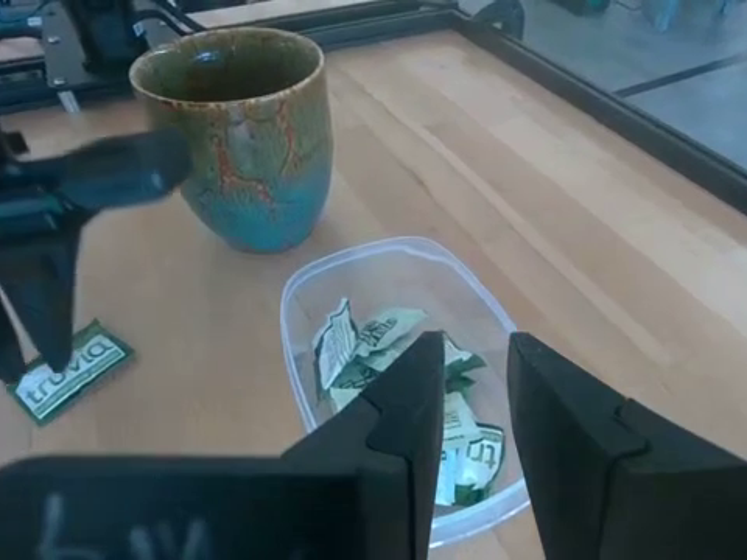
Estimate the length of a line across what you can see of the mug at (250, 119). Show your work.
Actual size: about 13.3 cm
Endpoints: (210, 31), (306, 239)
Apparent size = sqrt((306 - 210)^2 + (239 - 31)^2) = 229 px
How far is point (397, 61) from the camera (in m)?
0.559
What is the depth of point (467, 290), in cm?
26.4
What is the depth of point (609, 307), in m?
0.305
